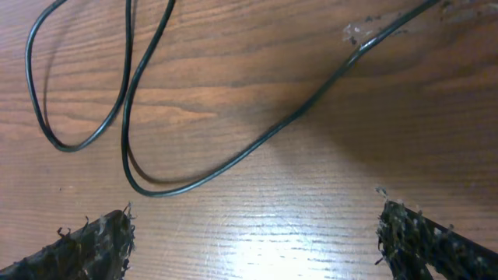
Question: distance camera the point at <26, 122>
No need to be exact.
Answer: It's 27 cm away.

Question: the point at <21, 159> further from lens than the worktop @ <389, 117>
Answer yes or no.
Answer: Yes

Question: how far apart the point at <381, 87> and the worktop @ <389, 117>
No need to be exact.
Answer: About 2 cm.

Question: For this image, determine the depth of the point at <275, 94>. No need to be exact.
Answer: The point at <275, 94> sits about 18 cm away.

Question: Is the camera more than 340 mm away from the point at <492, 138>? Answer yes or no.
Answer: No

